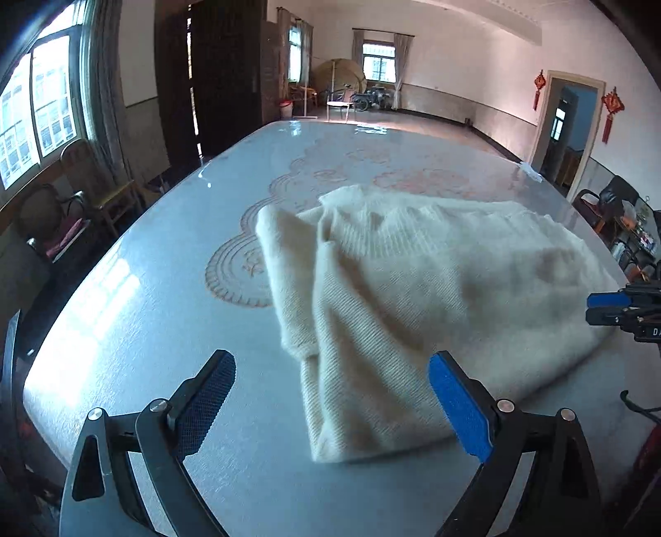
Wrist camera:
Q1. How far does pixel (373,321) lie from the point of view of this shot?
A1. 0.156 meters.

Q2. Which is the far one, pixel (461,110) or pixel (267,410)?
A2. Pixel (461,110).

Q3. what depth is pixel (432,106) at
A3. 5.066 meters.

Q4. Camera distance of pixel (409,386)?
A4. 0.134 meters.

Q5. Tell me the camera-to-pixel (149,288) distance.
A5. 0.204 meters.

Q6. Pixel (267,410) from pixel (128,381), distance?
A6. 0.117 meters.

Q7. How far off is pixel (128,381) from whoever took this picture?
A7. 0.137 meters.

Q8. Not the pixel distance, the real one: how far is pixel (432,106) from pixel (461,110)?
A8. 0.782 meters.

